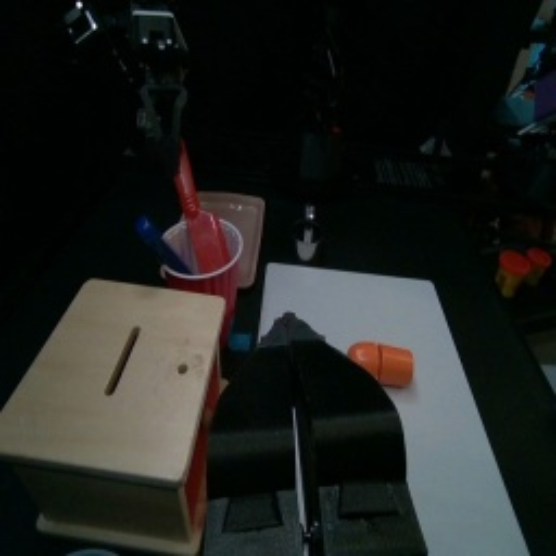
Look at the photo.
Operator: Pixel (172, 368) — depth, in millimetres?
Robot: Looks like 283 millimetres.
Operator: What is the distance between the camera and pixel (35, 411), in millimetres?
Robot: 257 millimetres from the camera.
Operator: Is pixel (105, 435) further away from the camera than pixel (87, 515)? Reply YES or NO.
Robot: NO
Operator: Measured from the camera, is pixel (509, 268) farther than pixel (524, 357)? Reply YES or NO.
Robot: YES
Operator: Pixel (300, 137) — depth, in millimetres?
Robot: Its depth is about 680 millimetres.
